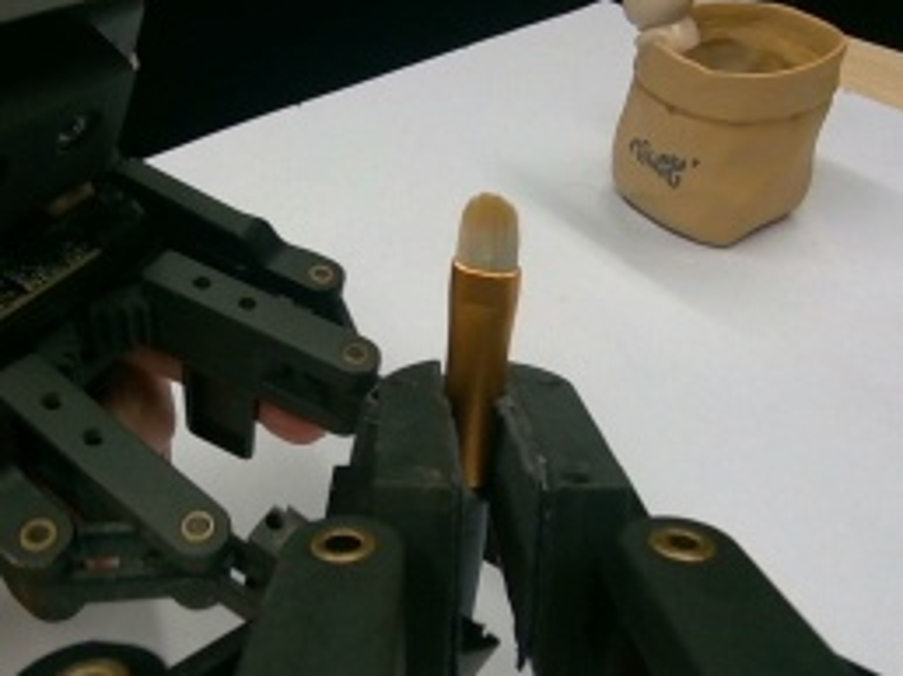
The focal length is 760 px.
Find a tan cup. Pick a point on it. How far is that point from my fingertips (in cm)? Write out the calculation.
Where the fingertips would meet: pixel (464, 425), depth ~ 11.2 cm
Tan cup: pixel (729, 103), depth ~ 28.0 cm
Forward = object depth - fingertip depth = 28.0 - 11.2 = 16.8 cm
Right of the fingertips ~ 11.1 cm
Down from the fingertips ~ -10.9 cm
Distance = sqrt(forward**2 + right**2 + down**2) = sqrt(16.8**2 + 11.1**2 + (-10.9)**2) = 22.9 cm
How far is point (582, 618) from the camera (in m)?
0.079
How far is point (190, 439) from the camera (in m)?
0.283
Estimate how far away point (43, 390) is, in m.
0.136
